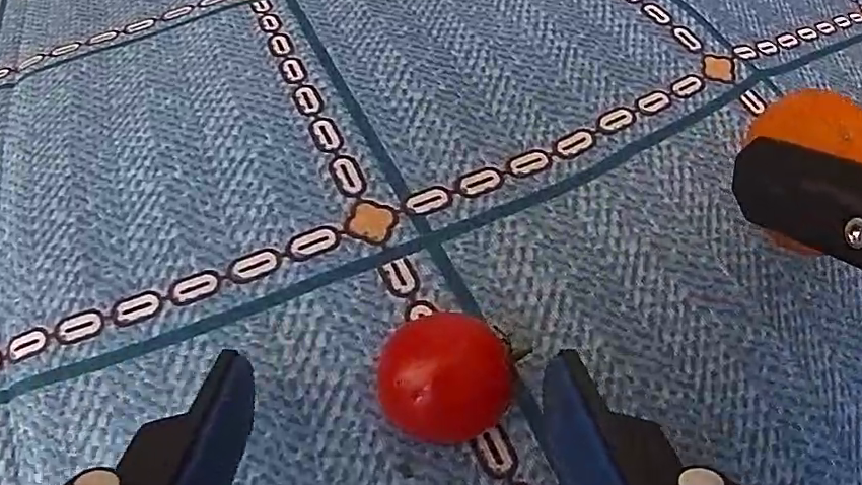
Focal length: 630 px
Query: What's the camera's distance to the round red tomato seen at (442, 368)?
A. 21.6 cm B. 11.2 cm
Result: B.
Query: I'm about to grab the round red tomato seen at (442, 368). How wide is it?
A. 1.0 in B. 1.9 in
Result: A.
